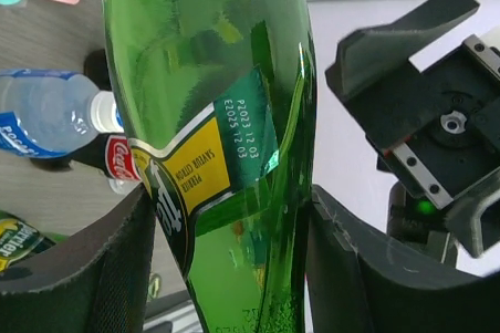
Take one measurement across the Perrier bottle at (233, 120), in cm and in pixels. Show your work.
True span ≈ 5.1 cm
Edges: (128, 128), (314, 114)
Span in the image = √((314 - 128)² + (128 - 114)²) = 187 px
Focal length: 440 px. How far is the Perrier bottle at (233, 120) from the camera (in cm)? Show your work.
Depth = focal length · true span / span in the image = 440 · 5.1 / 187 = 12.0 cm
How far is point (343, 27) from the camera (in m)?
1.02
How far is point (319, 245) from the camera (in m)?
0.09
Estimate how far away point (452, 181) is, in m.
0.25
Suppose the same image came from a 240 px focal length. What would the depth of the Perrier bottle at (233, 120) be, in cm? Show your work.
Depth = focal length · true span / span in the image = 240 · 5.1 / 187 = 6.5 cm
